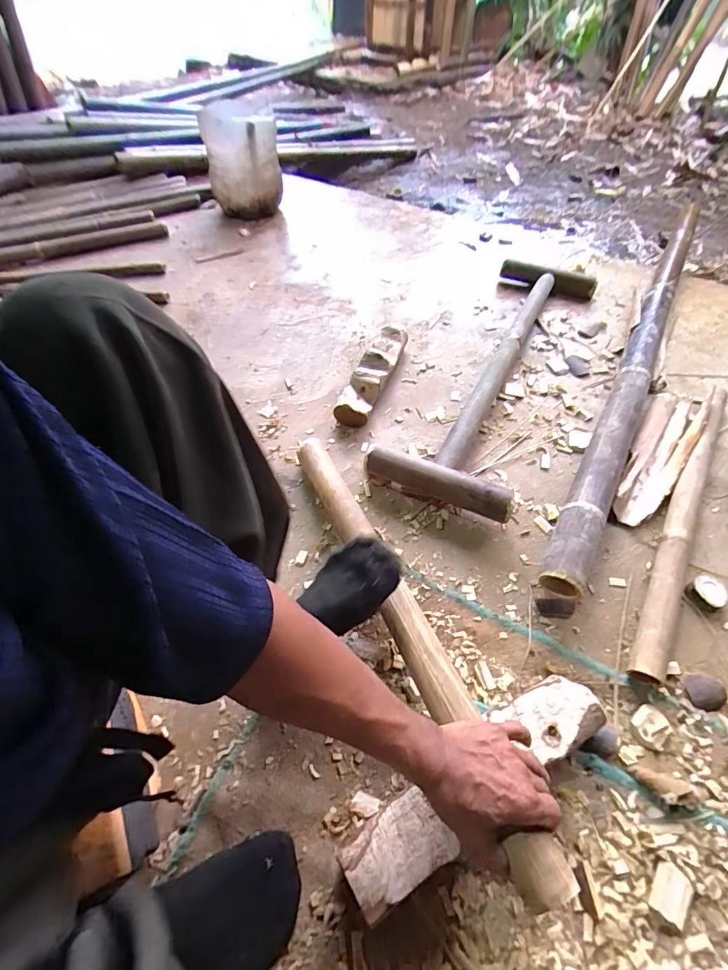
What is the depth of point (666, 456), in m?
0.771
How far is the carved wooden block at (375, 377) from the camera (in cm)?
93.1
